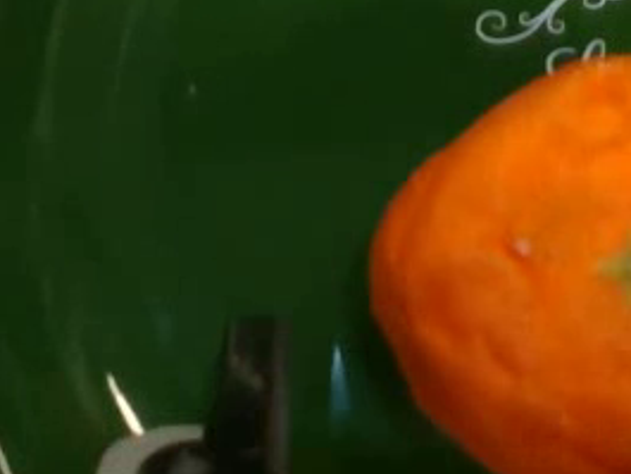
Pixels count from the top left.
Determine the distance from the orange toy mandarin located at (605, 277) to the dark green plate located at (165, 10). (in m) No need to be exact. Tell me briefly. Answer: Close to 0.09 m.
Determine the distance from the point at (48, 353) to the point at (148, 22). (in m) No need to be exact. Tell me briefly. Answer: Close to 0.06 m.
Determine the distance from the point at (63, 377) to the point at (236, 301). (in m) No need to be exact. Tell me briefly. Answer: Close to 0.03 m.
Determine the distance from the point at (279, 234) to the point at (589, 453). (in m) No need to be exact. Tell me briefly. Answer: Close to 0.07 m.
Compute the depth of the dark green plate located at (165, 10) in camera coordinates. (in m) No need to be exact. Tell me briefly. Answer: Approximately 0.24 m.
